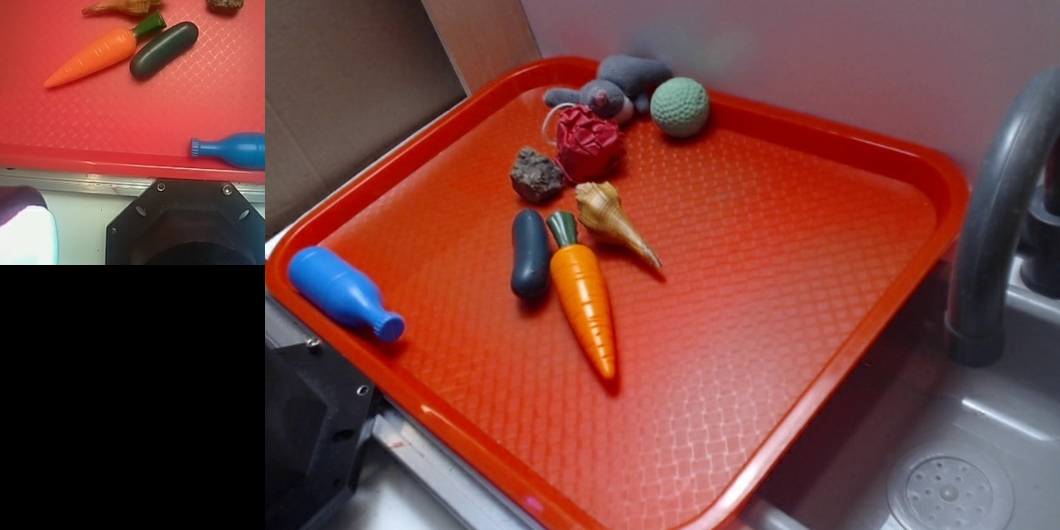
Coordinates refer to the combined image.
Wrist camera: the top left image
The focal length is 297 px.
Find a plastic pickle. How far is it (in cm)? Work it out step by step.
Position in the image: (165, 50)
Endpoints: (131, 73), (196, 25)
Size in the image = √((196 − 131)² + (73 − 25)²) = 81 px
True size ≈ 7.3 cm
Depth = focal length × true size ÷ size in the image = 297 × 7.3 ÷ 81 = 26.8 cm
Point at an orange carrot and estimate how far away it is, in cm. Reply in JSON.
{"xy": [98, 56], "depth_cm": 26.6}
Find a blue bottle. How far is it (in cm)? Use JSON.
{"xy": [259, 151], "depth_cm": 25.5}
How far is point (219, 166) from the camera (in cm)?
26.6
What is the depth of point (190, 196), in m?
0.26
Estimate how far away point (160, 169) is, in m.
0.26
